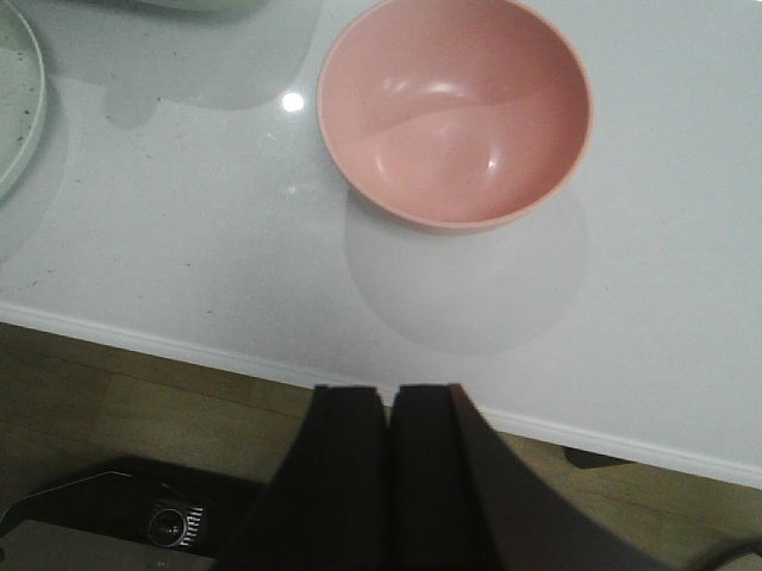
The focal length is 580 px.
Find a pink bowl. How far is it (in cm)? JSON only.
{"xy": [454, 101], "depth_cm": 35.0}
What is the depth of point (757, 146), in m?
0.354
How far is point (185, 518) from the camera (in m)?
0.884
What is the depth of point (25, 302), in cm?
31.3
